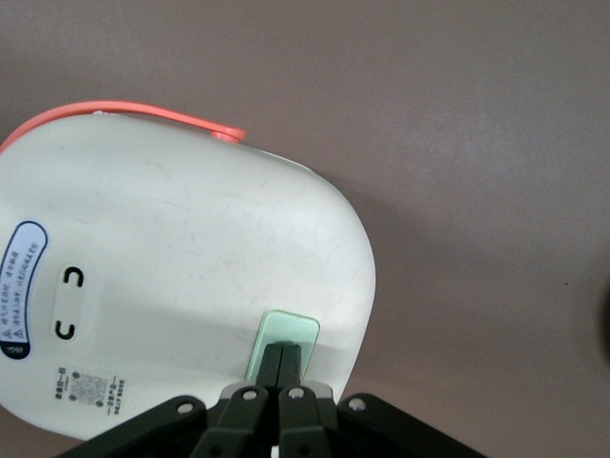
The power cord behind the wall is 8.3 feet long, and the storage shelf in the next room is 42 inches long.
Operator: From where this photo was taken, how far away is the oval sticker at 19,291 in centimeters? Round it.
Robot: 15 cm
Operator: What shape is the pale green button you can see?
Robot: A rectangle with rounded corners.
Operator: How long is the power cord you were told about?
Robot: The power cord is 8.3 feet long.
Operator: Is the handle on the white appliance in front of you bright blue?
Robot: No, the handle is an orange-red colour.
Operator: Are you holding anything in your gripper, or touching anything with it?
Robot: Your gripper isn't holding anything, but its closed tips are over the pale green button and appear to be touching it.
